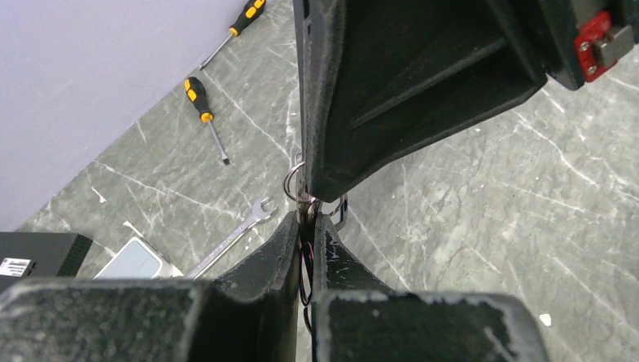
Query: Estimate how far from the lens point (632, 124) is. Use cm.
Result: 37.5
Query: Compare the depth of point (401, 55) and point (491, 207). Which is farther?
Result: point (491, 207)
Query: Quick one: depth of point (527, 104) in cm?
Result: 42.2
